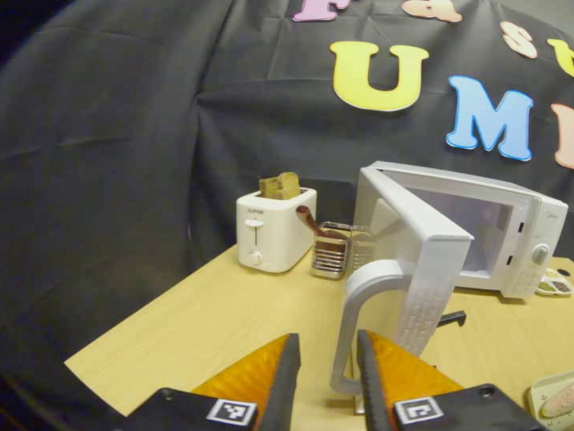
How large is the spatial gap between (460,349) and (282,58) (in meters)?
1.073

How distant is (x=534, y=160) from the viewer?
0.580m

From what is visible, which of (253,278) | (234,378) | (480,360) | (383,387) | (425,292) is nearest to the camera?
(383,387)

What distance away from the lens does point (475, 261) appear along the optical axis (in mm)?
454

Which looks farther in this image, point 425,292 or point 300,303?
point 300,303

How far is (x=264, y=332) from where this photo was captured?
1.176 ft

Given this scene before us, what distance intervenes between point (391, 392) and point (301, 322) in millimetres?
342

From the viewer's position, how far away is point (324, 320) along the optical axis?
390 mm

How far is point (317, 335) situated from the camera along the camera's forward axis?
0.353 meters

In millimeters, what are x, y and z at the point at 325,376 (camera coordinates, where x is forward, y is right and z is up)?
(266, 40, -237)

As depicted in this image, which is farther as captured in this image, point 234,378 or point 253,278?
point 253,278

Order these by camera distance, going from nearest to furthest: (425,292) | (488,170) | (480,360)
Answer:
(425,292)
(480,360)
(488,170)

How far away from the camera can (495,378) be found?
19.4 centimetres

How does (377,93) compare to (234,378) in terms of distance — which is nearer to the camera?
(234,378)

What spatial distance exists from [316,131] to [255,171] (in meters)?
0.268

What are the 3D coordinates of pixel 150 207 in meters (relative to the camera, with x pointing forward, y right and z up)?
(0.749, -0.452, 0.032)

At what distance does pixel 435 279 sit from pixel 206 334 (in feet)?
1.160

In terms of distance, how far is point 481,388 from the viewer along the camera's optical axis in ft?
0.160

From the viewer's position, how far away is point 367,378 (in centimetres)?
8.2

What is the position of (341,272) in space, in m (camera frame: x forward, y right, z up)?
(0.533, 0.116, -0.140)

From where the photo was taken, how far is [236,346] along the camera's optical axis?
1.063ft

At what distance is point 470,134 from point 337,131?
1.533ft

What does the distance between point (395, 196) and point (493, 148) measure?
80.0 cm
